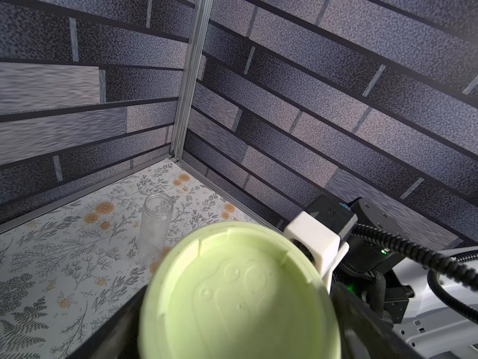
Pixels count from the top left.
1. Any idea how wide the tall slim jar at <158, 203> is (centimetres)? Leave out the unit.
5.2
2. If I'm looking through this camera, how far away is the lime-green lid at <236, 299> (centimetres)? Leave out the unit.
8.6
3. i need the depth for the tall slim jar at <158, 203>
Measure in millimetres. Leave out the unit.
386
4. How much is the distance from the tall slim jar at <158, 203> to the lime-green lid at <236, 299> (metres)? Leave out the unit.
0.338
